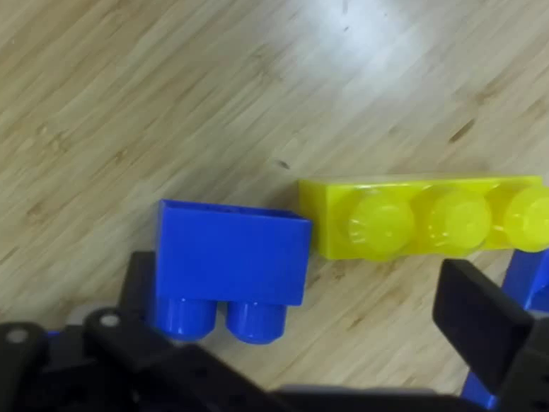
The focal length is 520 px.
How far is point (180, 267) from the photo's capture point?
0.681 ft

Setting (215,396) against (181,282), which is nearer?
(215,396)

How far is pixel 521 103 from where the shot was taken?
0.914 feet

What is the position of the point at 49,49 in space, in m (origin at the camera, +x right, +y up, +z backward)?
(-0.096, 0.067, -0.213)

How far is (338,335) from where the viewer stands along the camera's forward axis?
26.9 centimetres

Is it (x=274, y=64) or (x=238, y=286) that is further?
(x=274, y=64)

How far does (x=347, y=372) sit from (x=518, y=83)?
168mm

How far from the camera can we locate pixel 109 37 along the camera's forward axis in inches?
8.62

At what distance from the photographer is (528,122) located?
281 millimetres

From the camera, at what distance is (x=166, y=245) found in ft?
0.670

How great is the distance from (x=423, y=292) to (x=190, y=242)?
134mm

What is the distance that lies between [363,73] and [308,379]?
0.153 metres

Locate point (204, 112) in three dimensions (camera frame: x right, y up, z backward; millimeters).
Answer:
(-32, 43, -235)

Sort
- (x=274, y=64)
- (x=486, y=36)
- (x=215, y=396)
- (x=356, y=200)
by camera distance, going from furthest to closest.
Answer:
(x=486, y=36) → (x=274, y=64) → (x=356, y=200) → (x=215, y=396)

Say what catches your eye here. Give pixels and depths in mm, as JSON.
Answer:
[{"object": "yellow brick", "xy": [419, 218], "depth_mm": 213}, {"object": "squarish blue block", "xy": [235, 255], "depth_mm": 215}]

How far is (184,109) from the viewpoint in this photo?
232 millimetres

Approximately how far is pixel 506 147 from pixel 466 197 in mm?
86

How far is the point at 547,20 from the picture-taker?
0.905 feet
